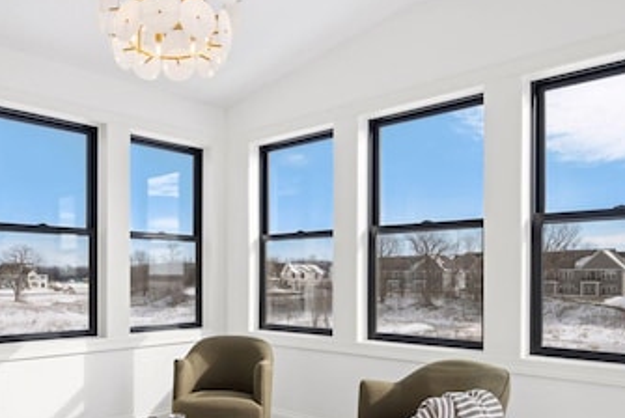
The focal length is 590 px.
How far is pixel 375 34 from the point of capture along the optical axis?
4.65 meters

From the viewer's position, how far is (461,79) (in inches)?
166

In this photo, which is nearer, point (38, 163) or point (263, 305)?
point (38, 163)

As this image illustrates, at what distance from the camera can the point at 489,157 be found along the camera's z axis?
4085 millimetres

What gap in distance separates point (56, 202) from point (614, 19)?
3721 millimetres

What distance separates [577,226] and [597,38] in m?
1.05

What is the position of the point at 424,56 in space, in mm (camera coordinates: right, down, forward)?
(726, -1019, 4410)

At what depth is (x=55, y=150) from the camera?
14.2 ft

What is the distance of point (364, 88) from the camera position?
184 inches

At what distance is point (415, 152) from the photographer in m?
4.62

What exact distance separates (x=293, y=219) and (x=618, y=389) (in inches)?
106

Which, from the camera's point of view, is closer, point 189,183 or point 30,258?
point 30,258

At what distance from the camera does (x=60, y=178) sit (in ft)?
14.2

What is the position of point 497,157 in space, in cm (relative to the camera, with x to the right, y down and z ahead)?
(112, -30, 405)

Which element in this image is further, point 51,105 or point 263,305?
point 263,305

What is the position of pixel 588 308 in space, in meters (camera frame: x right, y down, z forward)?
(1.59, 0.61, 3.77)

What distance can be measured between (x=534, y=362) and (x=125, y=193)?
3.14m

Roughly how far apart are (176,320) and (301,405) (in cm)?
134

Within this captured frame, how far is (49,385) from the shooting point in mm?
3911

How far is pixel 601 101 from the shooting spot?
3.88 metres

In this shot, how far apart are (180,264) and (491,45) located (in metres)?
2.94
